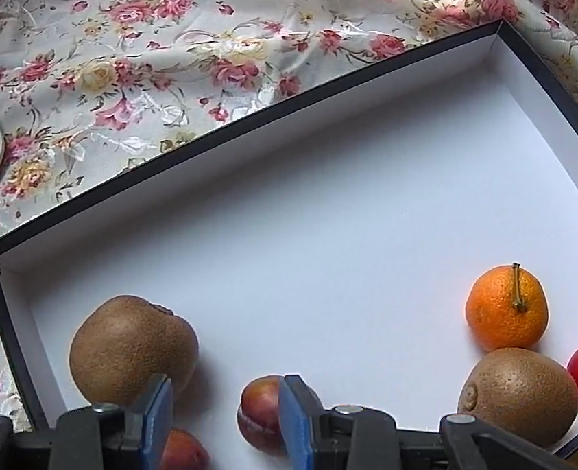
- For the surface at (482, 407) and the surface at (41, 322), whose distance to the camera is larger?
- The surface at (41, 322).
- Judging from the image, how far is the surface at (258, 320) from the surface at (511, 177)?
- Roughly 16.1 cm.
- How far from the camera would you say the surface at (184, 66) is?
- Roughly 27.7 cm.
- how far is the surface at (198, 213) from the surface at (157, 143) in real life
- Roughly 4.9 cm.
- what's the real distance the surface at (41, 322) to the surface at (482, 407)
- Roughly 21.0 cm.
- Find the distance between the surface at (157, 143) and the camera.
- Roughly 27.0 cm.
